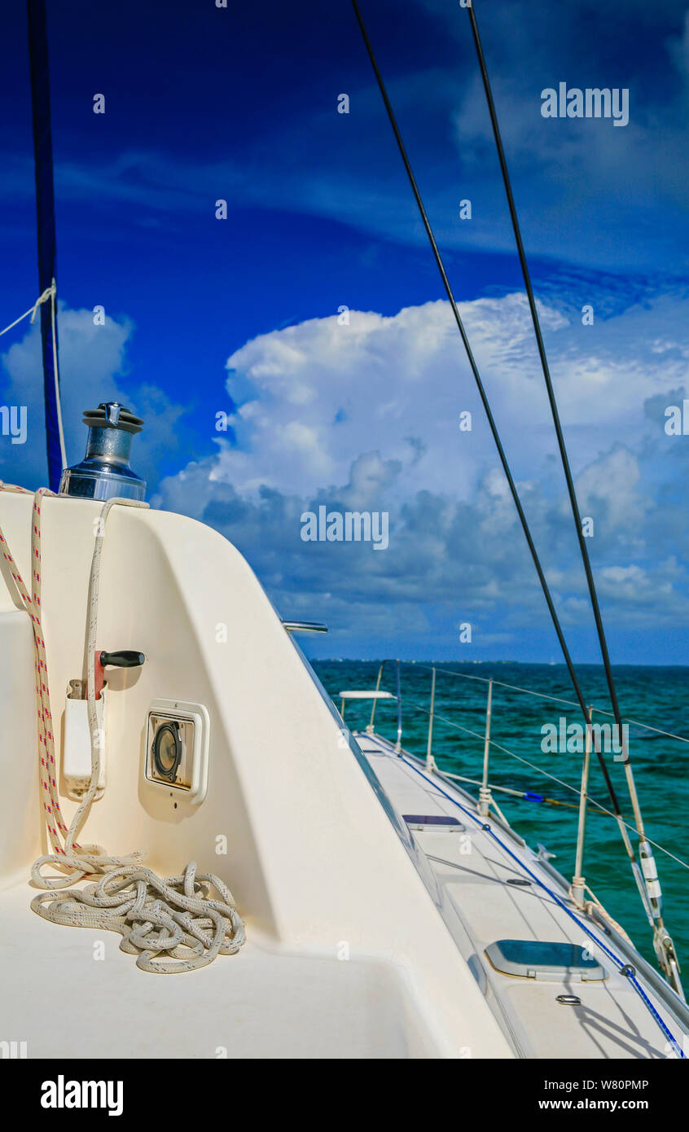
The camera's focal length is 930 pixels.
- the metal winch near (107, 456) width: 0.13m
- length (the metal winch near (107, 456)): 0.20m
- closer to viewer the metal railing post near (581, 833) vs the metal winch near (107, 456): the metal winch
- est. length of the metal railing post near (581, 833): 0.61m
